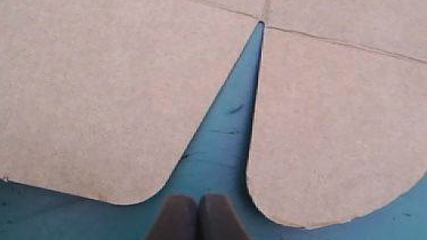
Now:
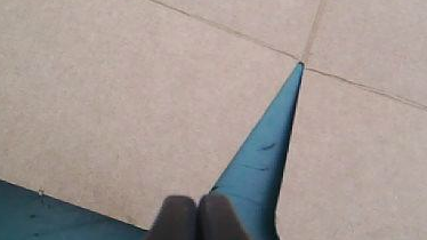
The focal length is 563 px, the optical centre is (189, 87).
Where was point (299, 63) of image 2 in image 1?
[259, 22]
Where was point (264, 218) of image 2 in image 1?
[238, 181]
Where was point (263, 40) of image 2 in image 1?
[219, 2]
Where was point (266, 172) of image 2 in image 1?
[236, 134]
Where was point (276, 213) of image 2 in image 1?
[248, 174]
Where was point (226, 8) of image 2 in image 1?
out of view
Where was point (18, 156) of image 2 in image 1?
out of view
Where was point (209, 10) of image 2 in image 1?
out of view
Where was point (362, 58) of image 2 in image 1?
[321, 11]
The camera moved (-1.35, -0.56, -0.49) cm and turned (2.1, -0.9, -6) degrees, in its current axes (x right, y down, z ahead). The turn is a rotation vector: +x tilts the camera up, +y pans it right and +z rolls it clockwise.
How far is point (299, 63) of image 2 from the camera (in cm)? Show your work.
Match in image 1: (259, 22)
Lens distortion: small
With the camera's turn undone = (259, 22) rotated by (-2.1, 0.9, 6) degrees = (273, 51)
Parallax in x = 273 - 299 = -26 px
Pixels from centre = 273 - 189 = 84 px
Depth = (focal length × move right - pixels from centre × move ahead) / parallax = (563 × (-1.35) - 84 × (-0.49)) / (-26) = (-760.05 - (-41.16)) / (-26) = -718.89 / (-26) = 27.6 cm
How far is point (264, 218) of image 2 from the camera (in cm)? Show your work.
Match in image 1: (238, 181)
Lens distortion: small
With the camera's turn undone = (238, 181) rotated by (-2.1, 0.9, 6) degrees = (236, 208)
Parallax in x = 236 - 264 = -28 px
Pixels from centre = 236 - 189 = 47 px
Depth = (focal length × move right - pixels from centre × move ahead) / parallax = (563 × (-1.35) - 47 × (-0.49)) / (-28) = (-760.05 - (-23.03)) / (-28) = -737.02 / (-28) = 26.3 cm
